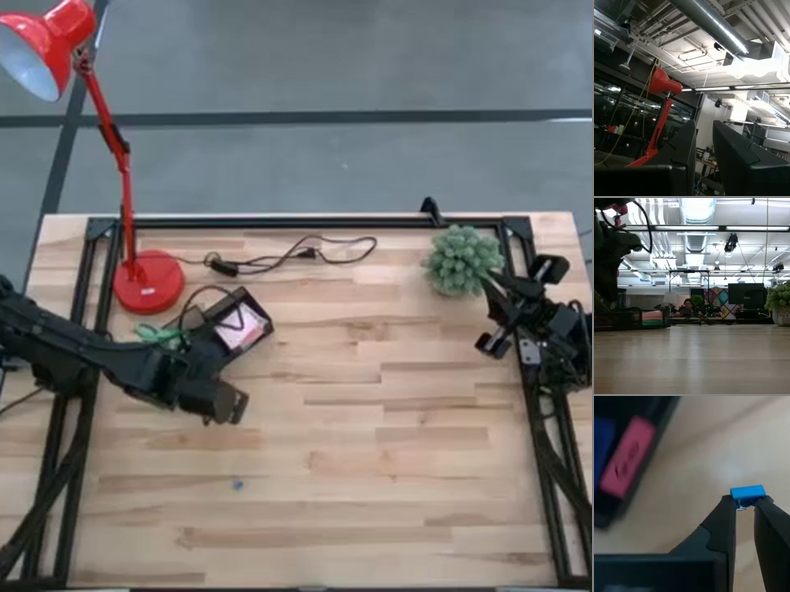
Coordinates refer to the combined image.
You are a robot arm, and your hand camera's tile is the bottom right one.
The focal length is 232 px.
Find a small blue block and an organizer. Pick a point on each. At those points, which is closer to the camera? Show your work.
Small blue block: at (747, 492), depth ≈ 10.5 cm
Organizer: at (650, 406), depth ≈ 15.6 cm
Depths: 10.5 < 15.6
Closer: small blue block
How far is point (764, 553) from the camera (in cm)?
8.4
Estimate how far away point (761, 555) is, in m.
0.089
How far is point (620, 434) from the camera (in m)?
0.151
